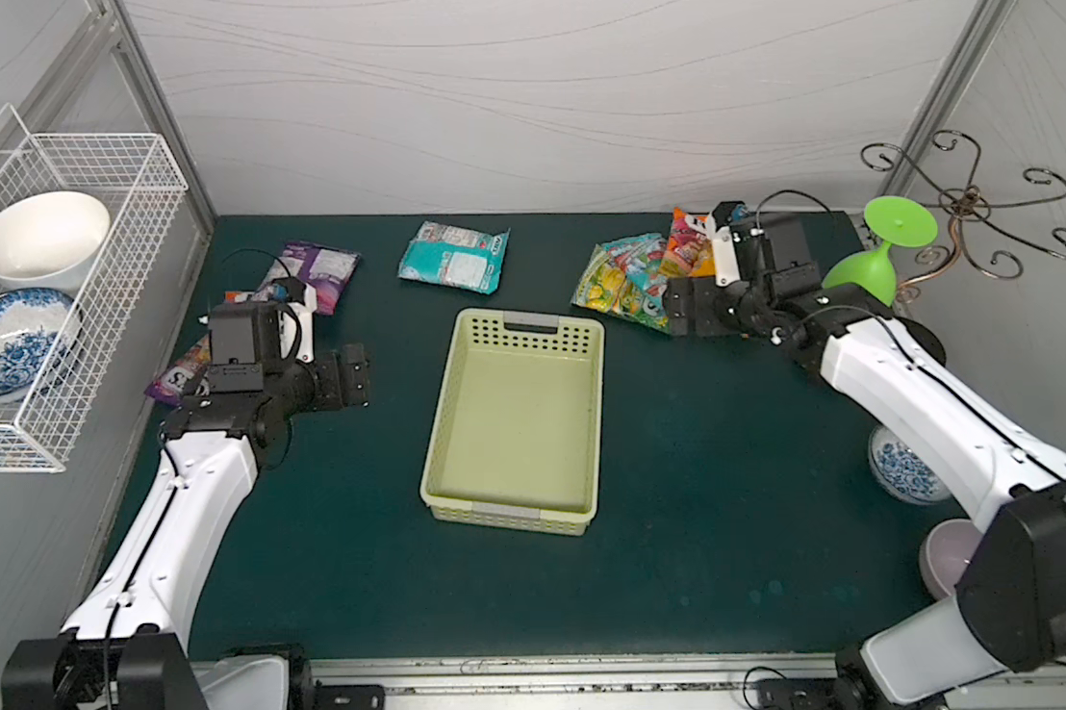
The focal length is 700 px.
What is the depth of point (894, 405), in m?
0.54
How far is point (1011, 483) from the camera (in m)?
0.46
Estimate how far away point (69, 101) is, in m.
0.84
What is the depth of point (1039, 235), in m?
0.78
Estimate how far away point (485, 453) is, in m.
0.95
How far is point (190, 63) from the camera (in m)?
1.03
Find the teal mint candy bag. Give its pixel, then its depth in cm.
(471, 260), 115.6 cm
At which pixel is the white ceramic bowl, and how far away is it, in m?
(38, 237), 0.779 m
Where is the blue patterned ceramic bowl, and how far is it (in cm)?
(6, 345), 66.6 cm
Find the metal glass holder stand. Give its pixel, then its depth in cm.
(971, 209), 81.7 cm
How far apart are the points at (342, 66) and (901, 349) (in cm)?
83.9
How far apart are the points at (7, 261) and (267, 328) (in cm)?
27.7
